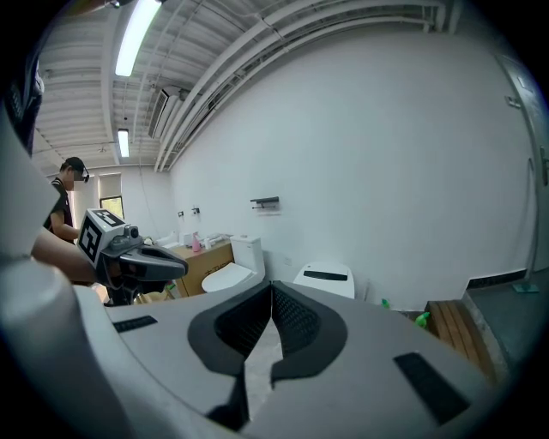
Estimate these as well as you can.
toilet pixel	(326, 279)
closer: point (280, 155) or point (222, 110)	Point (280, 155).
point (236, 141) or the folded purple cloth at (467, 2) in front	Not in this picture.
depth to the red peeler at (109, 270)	Not in frame.
